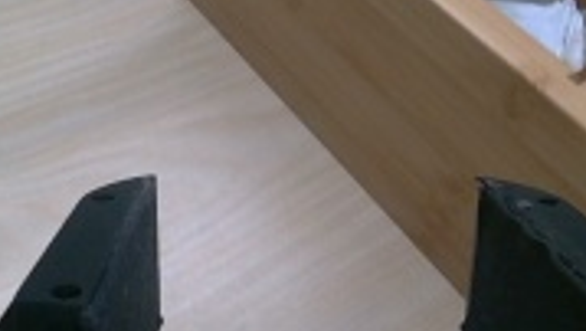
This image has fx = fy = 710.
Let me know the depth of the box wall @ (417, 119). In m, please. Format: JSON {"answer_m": 0.197}
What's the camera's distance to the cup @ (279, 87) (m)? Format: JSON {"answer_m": null}
